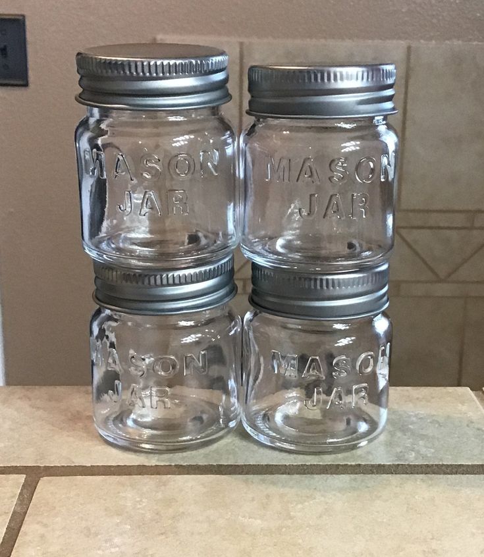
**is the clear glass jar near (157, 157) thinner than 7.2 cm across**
Yes.

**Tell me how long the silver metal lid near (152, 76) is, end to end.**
around 4.6 cm

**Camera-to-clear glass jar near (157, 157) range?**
The depth is 37.3 cm.

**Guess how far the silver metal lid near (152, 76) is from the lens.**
I'd estimate 34.1 cm.

